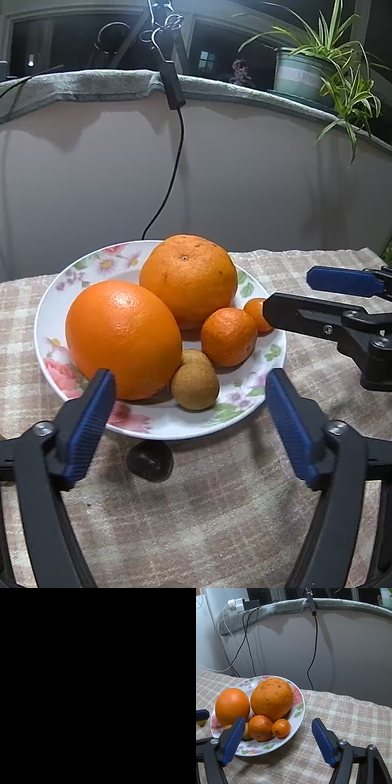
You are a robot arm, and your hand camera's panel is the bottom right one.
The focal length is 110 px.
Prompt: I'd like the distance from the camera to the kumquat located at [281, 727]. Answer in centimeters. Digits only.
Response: 13.8

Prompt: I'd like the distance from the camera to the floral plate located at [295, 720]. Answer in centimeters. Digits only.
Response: 16.1

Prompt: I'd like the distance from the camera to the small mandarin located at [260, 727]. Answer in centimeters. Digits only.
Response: 14.2

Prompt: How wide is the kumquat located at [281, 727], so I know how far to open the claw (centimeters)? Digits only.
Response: 2.6

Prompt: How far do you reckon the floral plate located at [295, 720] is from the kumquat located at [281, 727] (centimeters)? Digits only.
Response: 3.2

